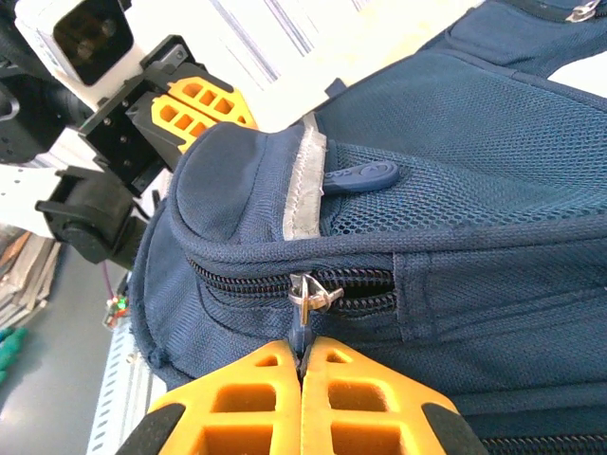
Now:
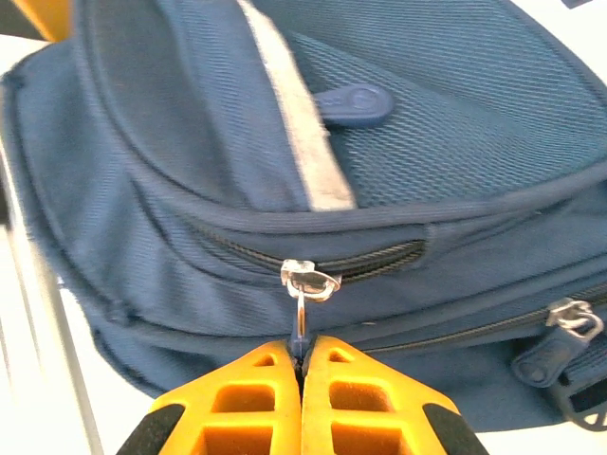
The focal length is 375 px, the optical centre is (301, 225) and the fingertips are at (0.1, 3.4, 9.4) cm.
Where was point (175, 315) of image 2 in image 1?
[195, 364]
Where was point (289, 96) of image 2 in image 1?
[304, 170]
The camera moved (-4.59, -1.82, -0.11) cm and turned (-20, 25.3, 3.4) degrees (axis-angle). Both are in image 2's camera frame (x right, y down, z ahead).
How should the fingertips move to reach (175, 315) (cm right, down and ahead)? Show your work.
In image 1: (195, 364)
Lens distortion: small
Corrected for the turn = (195, 364) rotated by (20, -25.3, -3.4) degrees = (-1, 254)
Parallax in x = -1 − 175 = -176 px
Pixels from centre = -1 − 301 = -302 px
Depth = (focal length × move right − pixels from centre × move ahead) ÷ parallax = (375 × (-4.59) − (-302) × (-0.11)) ÷ (-176) = (-1721.25 − 33.22) ÷ (-176) = -1754.47 ÷ (-176) = 10.0 cm
Right of the camera = (x − centre x) × depth ÷ focal length = (175 − 301) × 10.0 ÷ 375 = -3.4 cm
Down from the camera = (y − centre y) × depth ÷ focal length = (315 − 225) × 10.0 ÷ 375 = 2.4 cm
Offset = (right, down, depth) − fingertips = (-3.4, 2.4, 10.0) − (0.1, 3.4, 9.4) = (-3.5, -1.0, 0.6) cm
Would closing now pinch that exact spot? maybe
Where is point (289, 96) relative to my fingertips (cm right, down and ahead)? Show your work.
In image 1: (304, 170)
Lens distortion: small
Corrected for the turn = (304, 170) rotated by (20, -25.3, -3.4) degrees = (105, 11)
Parallax in x = 105 − 289 = -184 px
Pixels from centre = 105 − 301 = -196 px
Depth = (focal length × move right − pixels from centre × move ahead) ÷ parallax = (375 × (-4.59) − (-196) × (-0.11)) ÷ (-184) = (-1721.25 − 21.56) ÷ (-184) = -1742.81 ÷ (-184) = 9.5 cm
Right of the camera = (x − centre x) × depth ÷ focal length = (289 − 301) × 9.5 ÷ 375 = -0.3 cm
Down from the camera = (y − centre y) × depth ÷ focal length = (96 − 225) × 9.5 ÷ 375 = -3.3 cm
Offset = (right, down, depth) − fingertips = (-0.3, -3.3, 9.5) − (0.1, 3.4, 9.4) = (-0.4, -6.7, 0.1) cm
Would closing now pinch that exact spot? no
